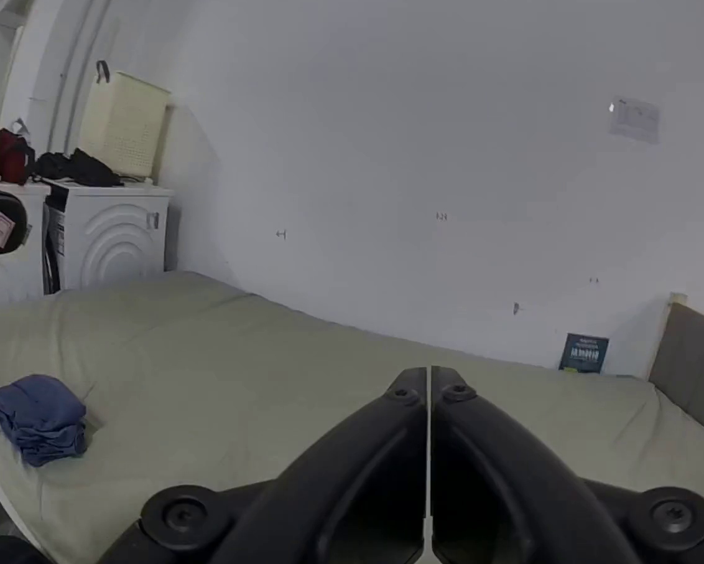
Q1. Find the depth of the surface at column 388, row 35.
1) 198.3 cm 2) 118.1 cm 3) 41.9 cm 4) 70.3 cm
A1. 2

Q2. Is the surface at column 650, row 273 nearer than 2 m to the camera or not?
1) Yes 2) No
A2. 1

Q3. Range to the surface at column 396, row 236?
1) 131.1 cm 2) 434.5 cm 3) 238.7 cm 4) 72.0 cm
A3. 1

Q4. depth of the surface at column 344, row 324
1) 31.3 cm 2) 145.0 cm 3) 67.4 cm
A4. 2

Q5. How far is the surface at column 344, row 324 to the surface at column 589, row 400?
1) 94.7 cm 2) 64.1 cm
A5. 1

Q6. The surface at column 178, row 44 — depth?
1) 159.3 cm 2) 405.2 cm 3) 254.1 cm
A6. 1

